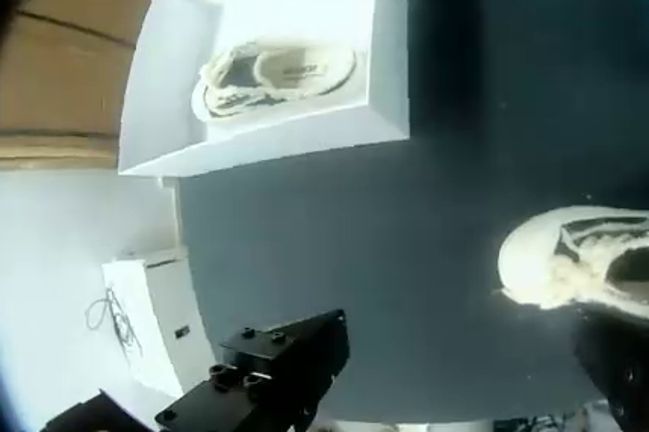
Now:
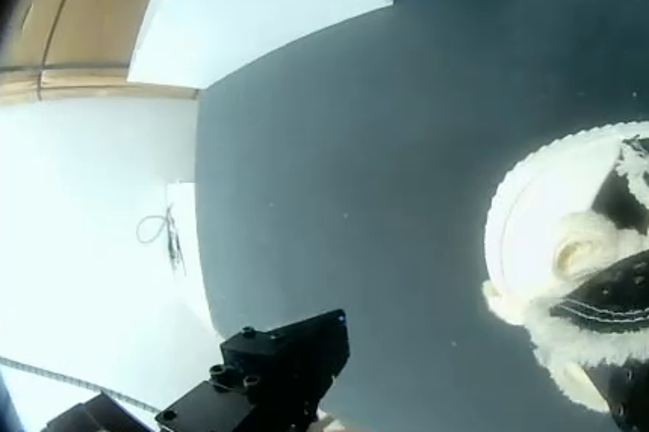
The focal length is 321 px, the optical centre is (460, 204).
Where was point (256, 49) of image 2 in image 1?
[279, 156]
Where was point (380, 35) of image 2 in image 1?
[403, 161]
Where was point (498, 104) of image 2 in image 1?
[487, 207]
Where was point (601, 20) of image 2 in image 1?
[536, 157]
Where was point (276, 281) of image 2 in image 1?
hidden
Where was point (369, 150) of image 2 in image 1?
[408, 236]
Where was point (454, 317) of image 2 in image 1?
[477, 319]
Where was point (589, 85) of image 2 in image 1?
[531, 193]
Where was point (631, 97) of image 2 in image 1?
[552, 196]
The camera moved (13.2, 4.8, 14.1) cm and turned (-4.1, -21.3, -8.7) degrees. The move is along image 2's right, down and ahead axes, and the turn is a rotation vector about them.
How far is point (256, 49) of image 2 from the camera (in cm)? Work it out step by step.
Same point in image 1: (279, 156)
Lens distortion: too large to triangulate
Depth ~ 23.9 cm
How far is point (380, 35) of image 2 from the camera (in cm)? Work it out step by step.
Same point in image 1: (403, 161)
Lens distortion: too large to triangulate
Depth ~ 19.8 cm
